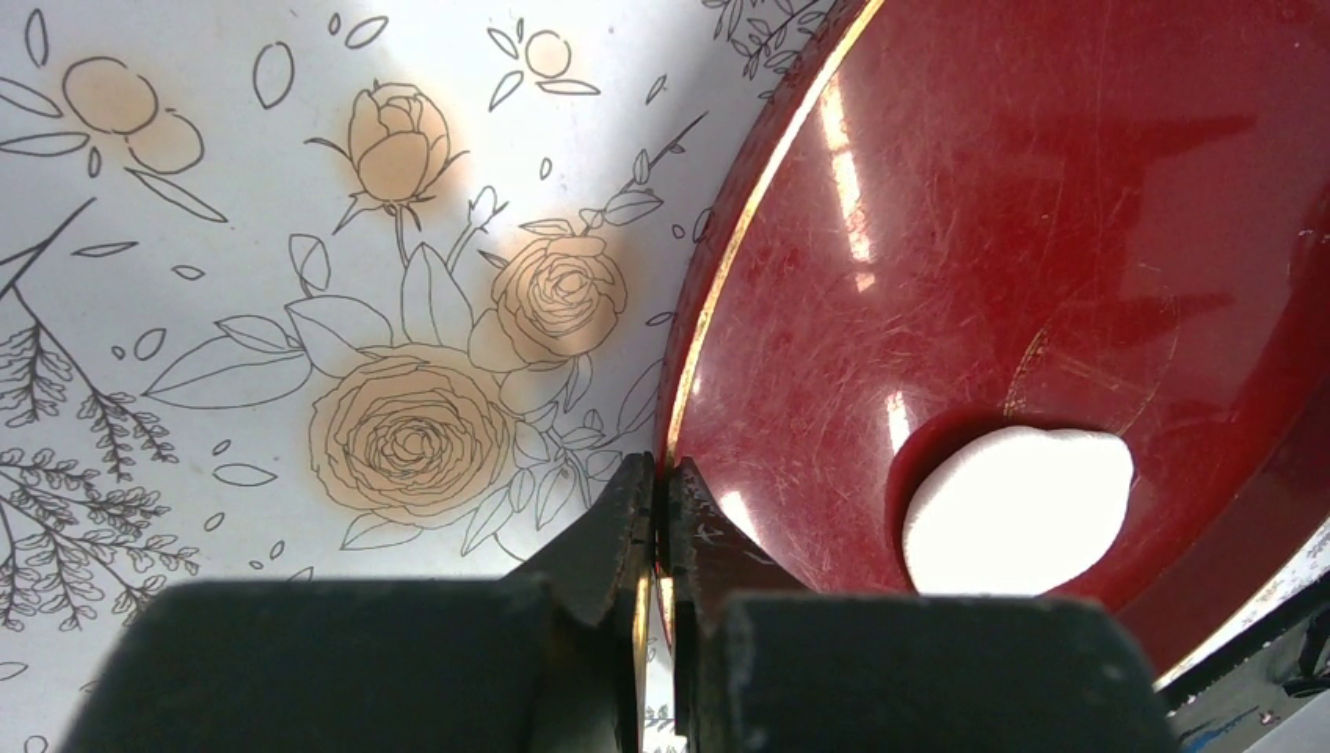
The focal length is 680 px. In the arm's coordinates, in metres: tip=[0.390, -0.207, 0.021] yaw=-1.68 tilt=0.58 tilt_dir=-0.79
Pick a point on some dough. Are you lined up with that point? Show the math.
Dough: pixel (1018, 509)
Going straight down, the gripper lands at: (642, 447)
Error right in the image ≈ 0.117 m
Error up in the image ≈ -0.041 m
Image right, in the arm's axes = (cos(yaw), sin(yaw)) = (cos(-1.68), sin(-1.68)) = (-0.109, -0.994)
Image up, in the arm's axes = (-sin(yaw), cos(yaw)) = (0.994, -0.109)
Move = error right × image right + error up × image up = 0.117 × (-0.109, -0.994) + (-0.041) × (0.994, -0.109) = (-0.054, -0.112) m
Target = tip + move = (0.390, -0.207) + (-0.054, -0.112) = (0.336, -0.319) m
Distance to move = √((-0.054)² + (-0.112)²) = 0.124 m
Lined up (within 0.02 m)? 0.124 ≥ 0.02, so no
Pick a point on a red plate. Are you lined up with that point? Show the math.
Red plate: pixel (1018, 242)
Going straight down, the gripper lands at: (642, 447)
Error right in the image ≈ 0.097 m
Error up in the image ≈ 0.041 m
Image right, in the arm's axes = (cos(yaw), sin(yaw)) = (cos(-1.68), sin(-1.68)) = (-0.109, -0.994)
Image up, in the arm's axes = (-sin(yaw), cos(yaw)) = (0.994, -0.109)
Move = error right × image right + error up × image up = 0.097 × (-0.109, -0.994) + 0.041 × (0.994, -0.109) = (0.030, -0.101) m
Target = tip + move = (0.390, -0.207) + (0.030, -0.101) = (0.420, -0.308) m
Distance to move = √(0.030² + (-0.101)²) = 0.105 m
Lined up (within 0.02 m)? 0.105 ≥ 0.02, so no
